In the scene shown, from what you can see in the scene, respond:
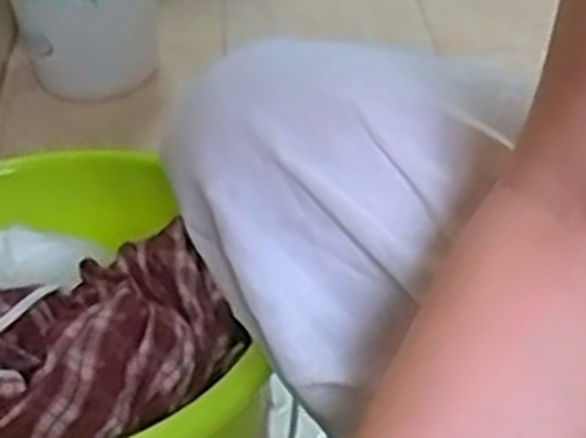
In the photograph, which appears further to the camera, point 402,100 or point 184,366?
point 184,366

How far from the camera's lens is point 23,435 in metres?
0.50

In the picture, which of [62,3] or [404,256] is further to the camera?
[62,3]

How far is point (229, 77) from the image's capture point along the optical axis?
48.0 cm

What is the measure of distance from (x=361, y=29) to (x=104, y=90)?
421 mm

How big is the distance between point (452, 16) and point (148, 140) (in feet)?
1.71

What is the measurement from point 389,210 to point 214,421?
0.17 m

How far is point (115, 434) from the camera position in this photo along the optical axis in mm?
528

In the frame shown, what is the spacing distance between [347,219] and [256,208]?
0.143 feet

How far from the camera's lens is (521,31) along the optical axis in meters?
1.60

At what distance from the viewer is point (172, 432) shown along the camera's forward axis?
52.8cm

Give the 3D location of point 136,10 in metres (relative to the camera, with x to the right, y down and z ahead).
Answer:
(-0.201, -0.269, 1.312)

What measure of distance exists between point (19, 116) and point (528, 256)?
3.587 feet

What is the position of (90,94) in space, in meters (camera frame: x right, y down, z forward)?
(-0.268, -0.165, 1.345)

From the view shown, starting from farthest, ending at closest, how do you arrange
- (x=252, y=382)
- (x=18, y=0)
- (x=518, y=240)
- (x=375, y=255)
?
1. (x=18, y=0)
2. (x=252, y=382)
3. (x=375, y=255)
4. (x=518, y=240)

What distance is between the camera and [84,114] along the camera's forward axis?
1347mm

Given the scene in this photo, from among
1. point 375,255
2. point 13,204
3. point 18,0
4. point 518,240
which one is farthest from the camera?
point 18,0

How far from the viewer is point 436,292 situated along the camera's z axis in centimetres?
38.1

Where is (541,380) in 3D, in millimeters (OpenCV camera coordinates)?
(86, 56, 360)

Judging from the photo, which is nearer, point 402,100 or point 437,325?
point 437,325

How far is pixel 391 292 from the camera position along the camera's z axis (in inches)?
17.58

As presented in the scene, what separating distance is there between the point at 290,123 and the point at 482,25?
47.20 inches

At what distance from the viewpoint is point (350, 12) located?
1.58 m
